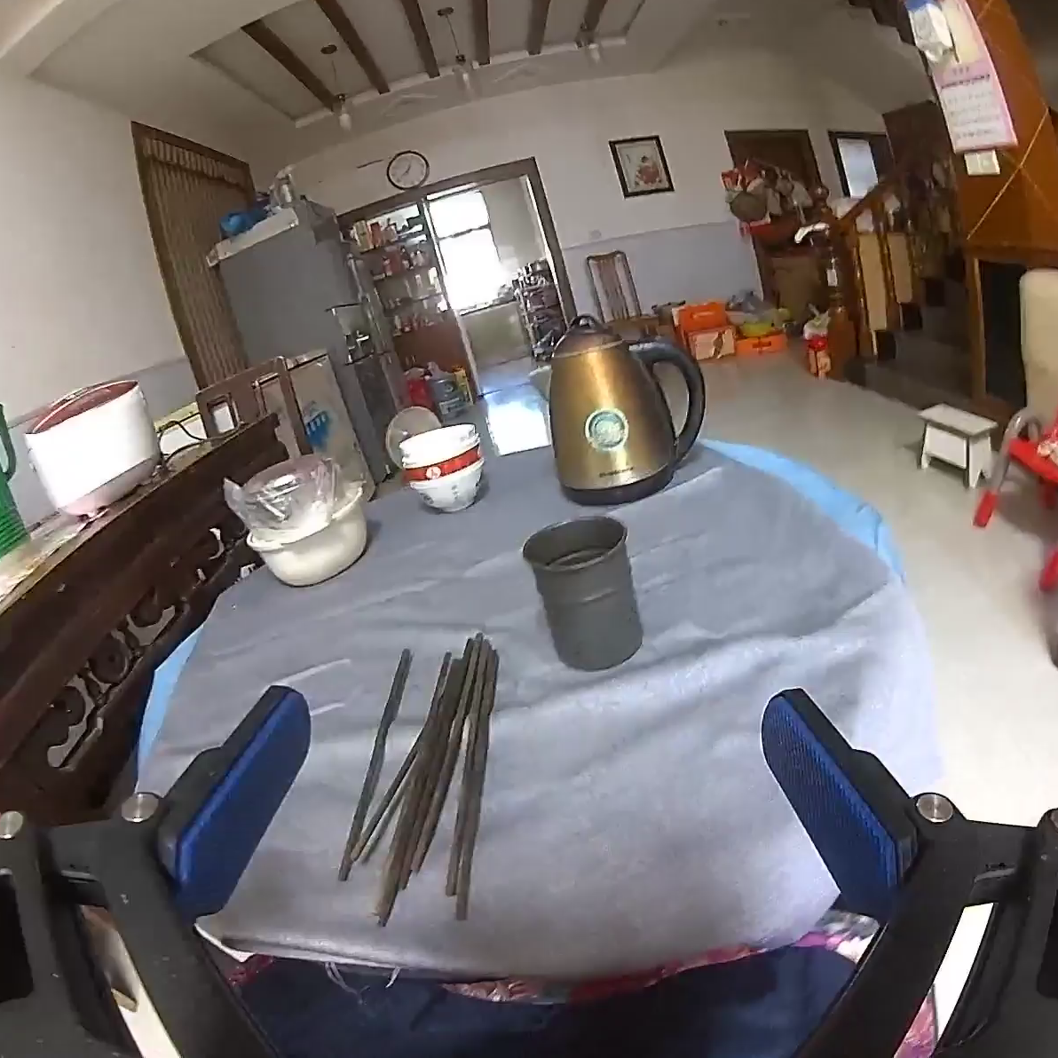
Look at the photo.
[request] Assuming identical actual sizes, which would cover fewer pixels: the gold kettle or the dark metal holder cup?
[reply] the gold kettle
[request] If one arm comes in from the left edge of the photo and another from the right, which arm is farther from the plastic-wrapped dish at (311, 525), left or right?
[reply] right
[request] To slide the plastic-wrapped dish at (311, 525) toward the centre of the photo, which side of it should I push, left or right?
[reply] left
